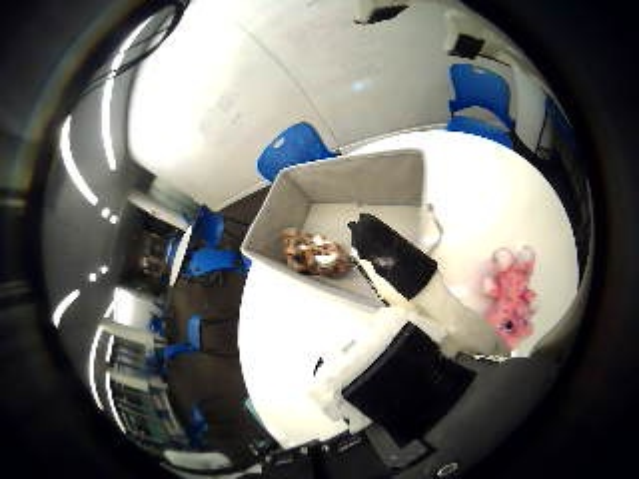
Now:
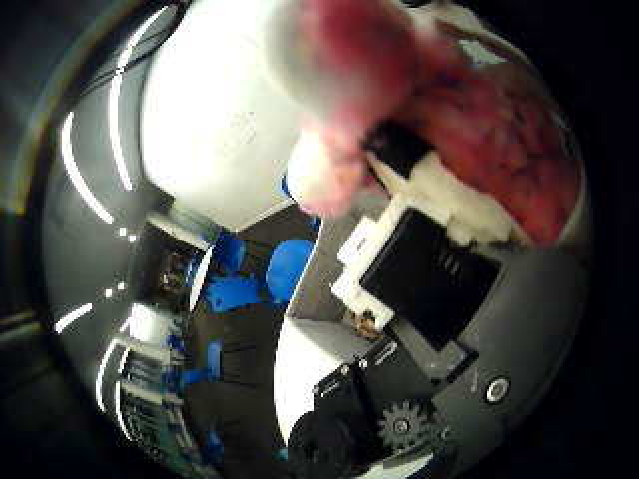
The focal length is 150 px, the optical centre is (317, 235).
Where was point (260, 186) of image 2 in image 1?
[242, 169]
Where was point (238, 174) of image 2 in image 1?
[220, 154]
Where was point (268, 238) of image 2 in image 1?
[244, 216]
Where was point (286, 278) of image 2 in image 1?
hidden
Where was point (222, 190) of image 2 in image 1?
[204, 169]
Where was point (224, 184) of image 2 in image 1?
[206, 163]
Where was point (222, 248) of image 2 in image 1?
[202, 225]
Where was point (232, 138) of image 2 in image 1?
[217, 119]
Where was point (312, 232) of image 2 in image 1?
hidden
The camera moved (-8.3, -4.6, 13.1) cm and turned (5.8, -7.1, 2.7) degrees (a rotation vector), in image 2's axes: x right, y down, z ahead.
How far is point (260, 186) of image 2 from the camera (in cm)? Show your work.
Match in image 1: (242, 169)
Lens distortion: too large to triangulate
Depth by eye ≈ 224.2 cm
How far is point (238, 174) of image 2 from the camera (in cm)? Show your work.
Match in image 1: (220, 154)
Lens distortion: too large to triangulate
Depth by eye ≈ 202.8 cm
